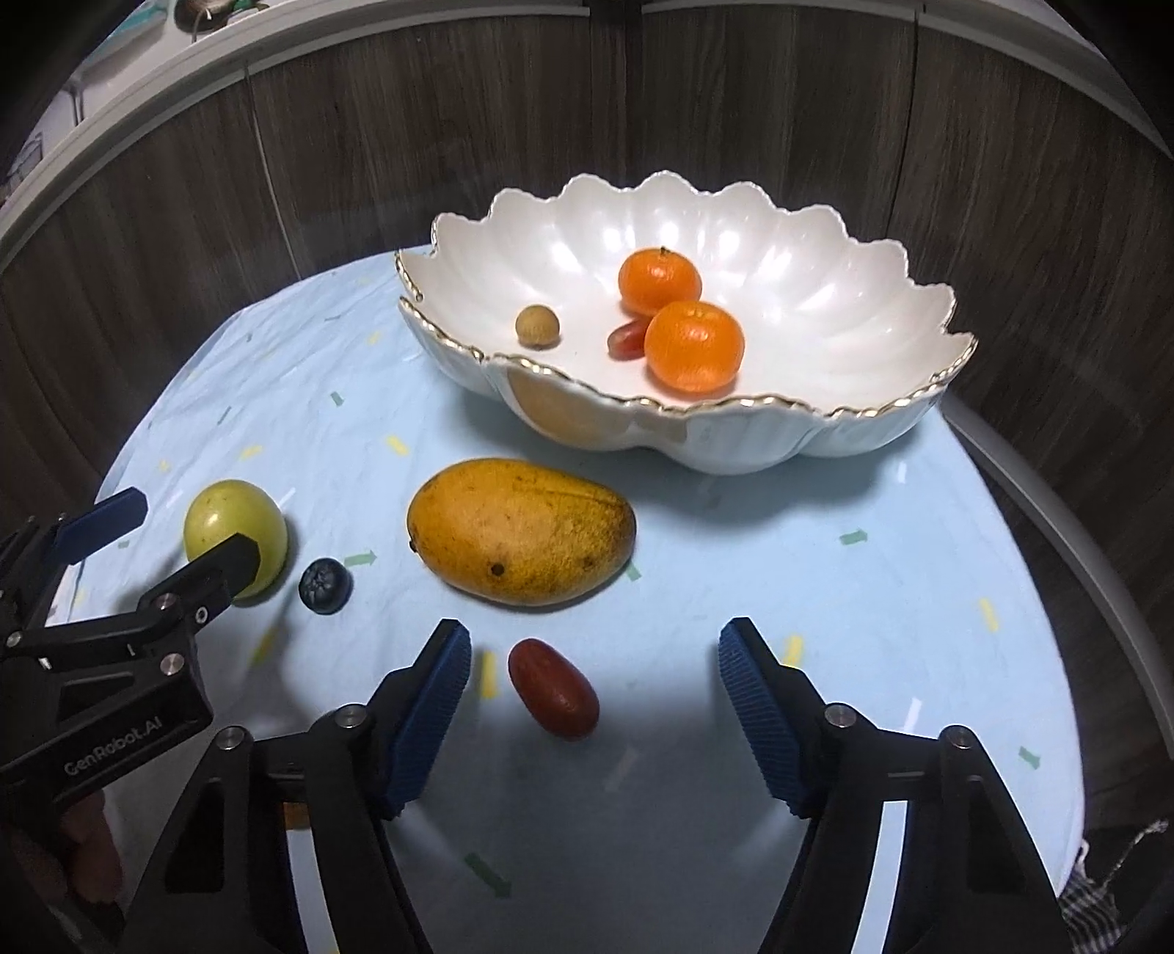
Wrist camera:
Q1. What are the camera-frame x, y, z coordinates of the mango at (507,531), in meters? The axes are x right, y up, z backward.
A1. (-0.025, -0.008, -0.130)

